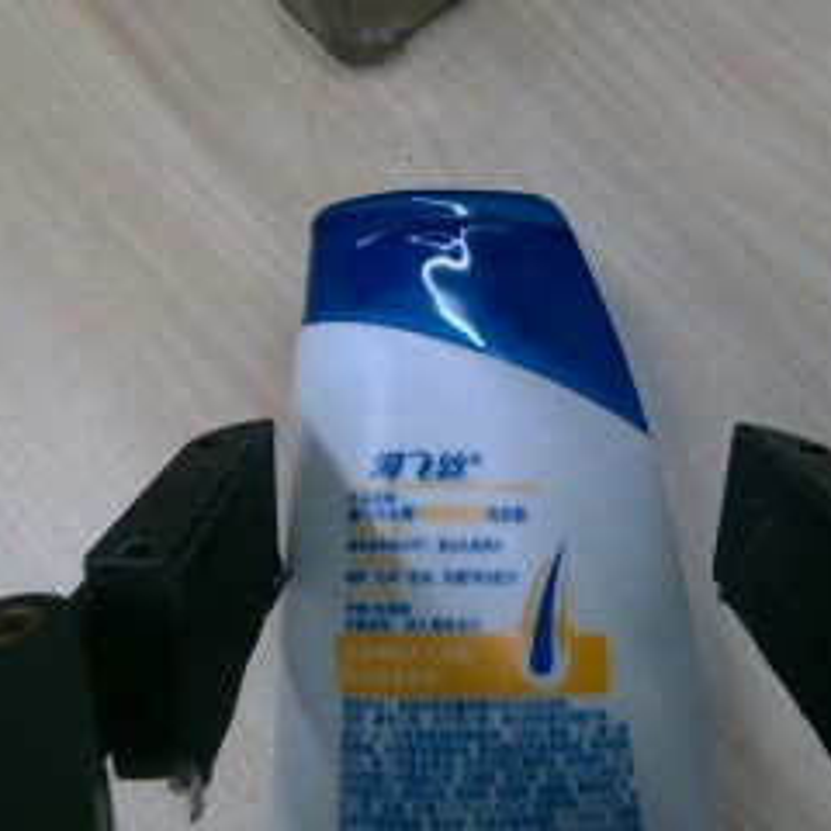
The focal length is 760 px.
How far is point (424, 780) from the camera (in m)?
0.090
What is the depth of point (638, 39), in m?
0.155
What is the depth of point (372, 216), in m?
0.111
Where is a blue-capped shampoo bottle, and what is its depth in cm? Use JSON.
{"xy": [489, 697], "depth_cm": 9.2}
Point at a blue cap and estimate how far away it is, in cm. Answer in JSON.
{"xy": [455, 268], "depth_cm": 10.7}
